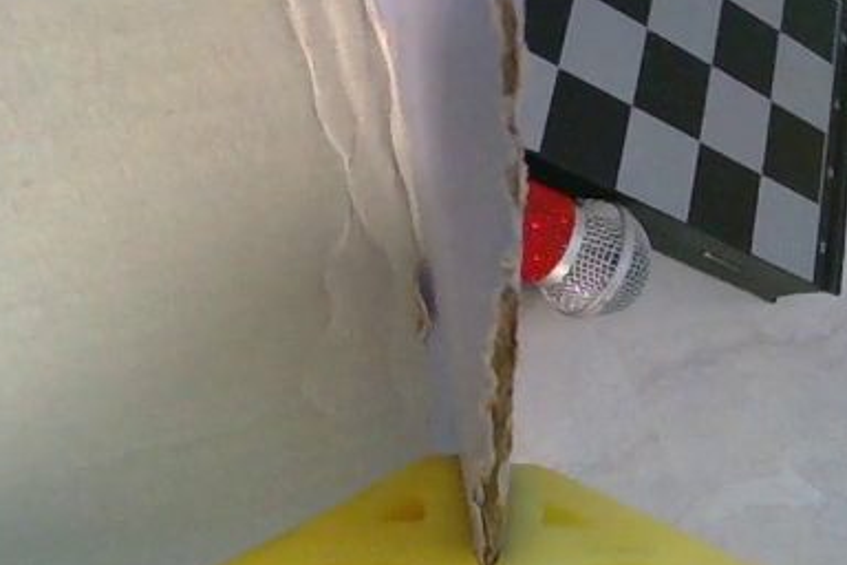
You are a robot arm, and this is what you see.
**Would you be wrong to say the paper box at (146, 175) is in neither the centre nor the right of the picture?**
no

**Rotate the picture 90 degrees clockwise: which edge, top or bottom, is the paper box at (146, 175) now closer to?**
top

